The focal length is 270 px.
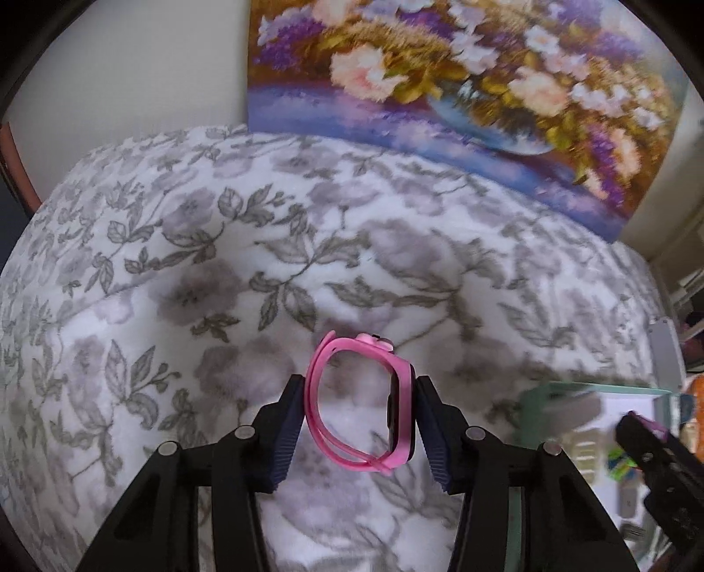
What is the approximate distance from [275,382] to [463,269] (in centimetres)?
17.0

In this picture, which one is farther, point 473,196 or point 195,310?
point 473,196

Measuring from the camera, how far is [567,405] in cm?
13.1

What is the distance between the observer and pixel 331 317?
0.183 metres

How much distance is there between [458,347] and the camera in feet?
0.594

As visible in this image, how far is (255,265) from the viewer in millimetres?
193

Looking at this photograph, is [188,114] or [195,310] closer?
[195,310]

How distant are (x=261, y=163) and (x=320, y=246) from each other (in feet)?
0.511

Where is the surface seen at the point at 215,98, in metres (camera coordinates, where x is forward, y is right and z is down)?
(0.278, -0.217, -0.325)

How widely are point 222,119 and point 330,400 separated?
422mm

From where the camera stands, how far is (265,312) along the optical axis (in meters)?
0.181

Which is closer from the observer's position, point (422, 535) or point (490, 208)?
point (422, 535)

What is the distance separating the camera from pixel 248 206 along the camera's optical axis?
0.227 m

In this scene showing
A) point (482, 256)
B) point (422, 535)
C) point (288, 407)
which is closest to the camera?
point (288, 407)

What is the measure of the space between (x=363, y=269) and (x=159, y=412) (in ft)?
0.607

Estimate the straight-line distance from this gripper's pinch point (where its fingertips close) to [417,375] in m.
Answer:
0.058

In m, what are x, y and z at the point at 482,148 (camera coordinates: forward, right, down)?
(0.262, 0.153, -0.196)

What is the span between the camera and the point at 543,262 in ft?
0.771

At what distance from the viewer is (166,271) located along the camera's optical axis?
18.8 centimetres

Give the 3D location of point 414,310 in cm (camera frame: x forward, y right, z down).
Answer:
(19.0, 4.2, 0.1)

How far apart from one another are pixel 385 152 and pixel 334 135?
0.070 metres

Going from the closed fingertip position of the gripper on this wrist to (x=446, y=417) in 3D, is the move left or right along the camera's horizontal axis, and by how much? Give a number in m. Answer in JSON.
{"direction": "right", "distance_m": 0.031}

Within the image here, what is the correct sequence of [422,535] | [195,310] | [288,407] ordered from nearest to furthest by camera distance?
[288,407] < [422,535] < [195,310]

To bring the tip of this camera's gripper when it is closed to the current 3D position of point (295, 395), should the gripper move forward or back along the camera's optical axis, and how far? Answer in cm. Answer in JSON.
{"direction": "back", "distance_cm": 3.0}

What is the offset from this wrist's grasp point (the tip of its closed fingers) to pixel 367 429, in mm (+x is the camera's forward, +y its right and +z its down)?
(24, 7, 39)

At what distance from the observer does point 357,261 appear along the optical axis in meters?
0.205

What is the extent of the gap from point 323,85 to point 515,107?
0.742 feet
